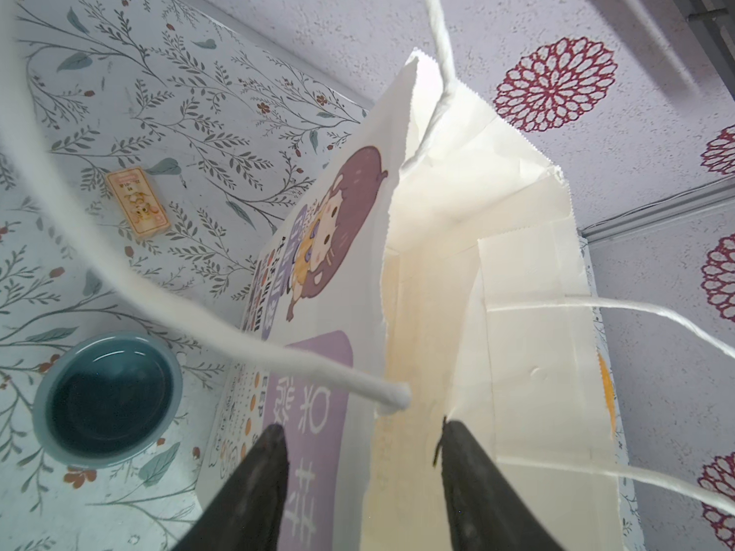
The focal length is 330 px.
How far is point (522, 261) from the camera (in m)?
0.199
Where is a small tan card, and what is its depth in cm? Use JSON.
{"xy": [128, 183], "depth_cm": 29.9}
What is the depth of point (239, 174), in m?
0.373
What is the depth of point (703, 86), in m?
0.500
